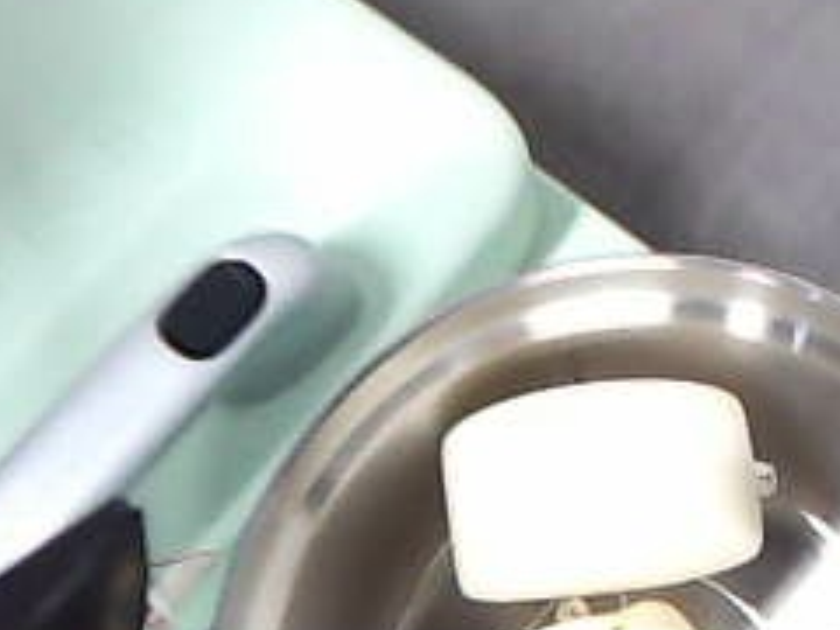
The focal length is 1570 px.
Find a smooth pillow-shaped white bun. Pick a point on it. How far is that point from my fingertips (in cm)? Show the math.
Where the fingertips would meet: pixel (558, 548), depth ≈ 12.3 cm
Smooth pillow-shaped white bun: pixel (607, 484), depth ≈ 29.8 cm
Forward = object depth - fingertip depth = 29.8 - 12.3 = 17.5 cm
Right of the fingertips ≈ 1.1 cm
Down from the fingertips ≈ 3.0 cm
Distance = sqrt(forward^2 + right^2 + down^2) = sqrt(17.5^2 + 1.1^2 + 3.0^2) = 17.8 cm
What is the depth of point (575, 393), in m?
0.304
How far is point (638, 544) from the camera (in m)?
0.297
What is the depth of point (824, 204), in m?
0.463
